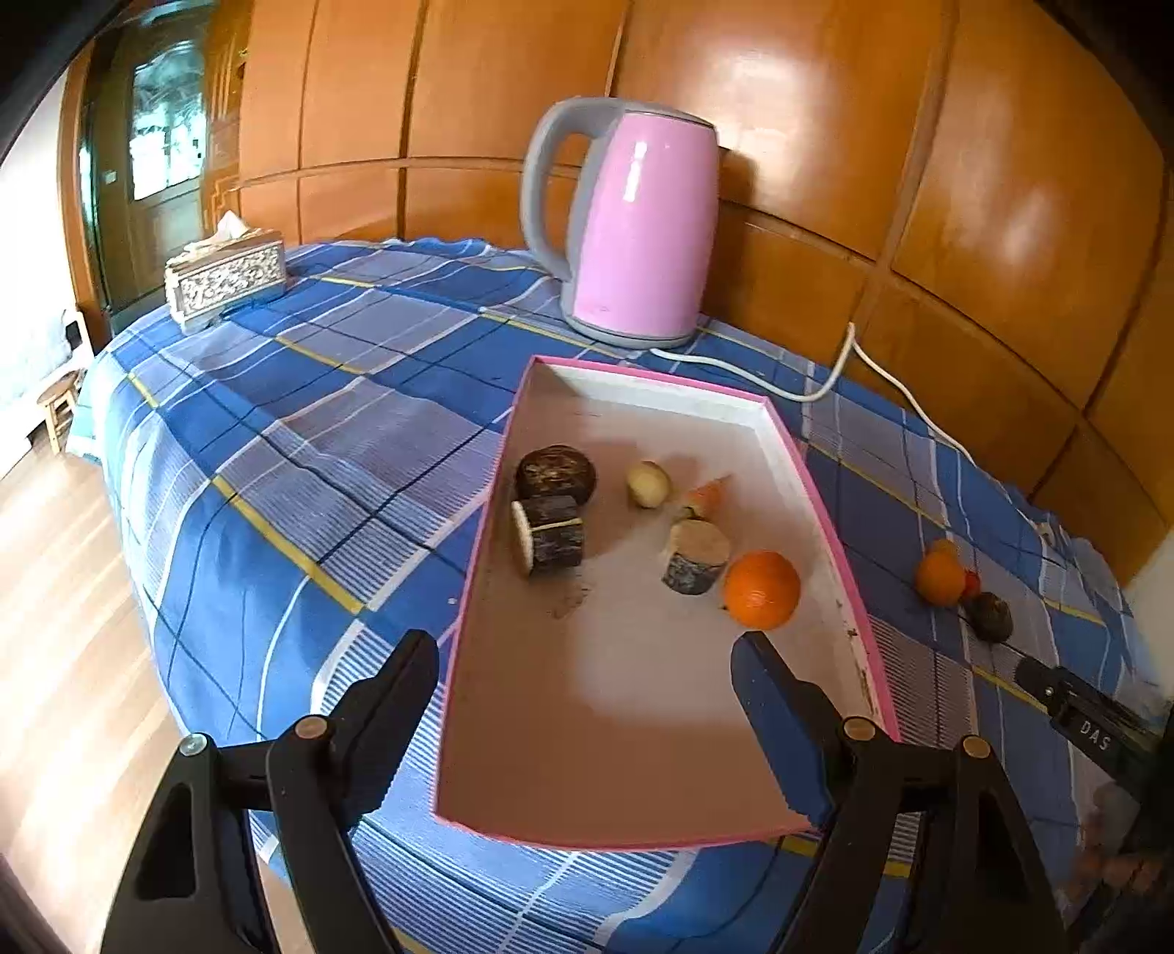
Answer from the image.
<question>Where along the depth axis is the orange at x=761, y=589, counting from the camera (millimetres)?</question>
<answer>It's roughly 188 millimetres from the lens.</answer>
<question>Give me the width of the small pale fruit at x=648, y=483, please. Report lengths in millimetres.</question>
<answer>About 26 millimetres, judging by the image.</answer>
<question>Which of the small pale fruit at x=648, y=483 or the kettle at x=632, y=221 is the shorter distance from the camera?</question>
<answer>The small pale fruit is nearer.</answer>
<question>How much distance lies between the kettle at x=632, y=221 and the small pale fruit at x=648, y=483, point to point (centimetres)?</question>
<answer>approx 25.1 centimetres</answer>
